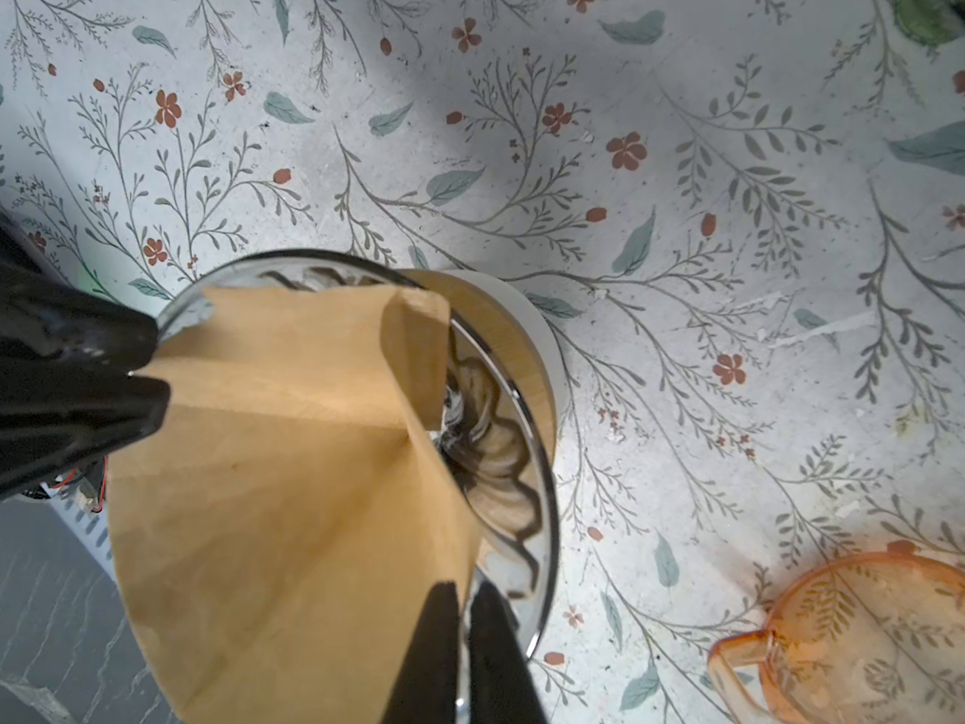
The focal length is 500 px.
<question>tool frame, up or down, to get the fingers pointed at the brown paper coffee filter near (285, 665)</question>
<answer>down</answer>
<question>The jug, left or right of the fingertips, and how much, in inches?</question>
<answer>8.1 right</answer>
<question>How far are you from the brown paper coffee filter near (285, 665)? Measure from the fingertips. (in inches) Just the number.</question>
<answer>2.1</answer>
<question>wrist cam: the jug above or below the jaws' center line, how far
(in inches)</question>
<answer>5.8 down</answer>
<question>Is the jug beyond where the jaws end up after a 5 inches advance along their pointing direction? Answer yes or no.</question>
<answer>No.</answer>
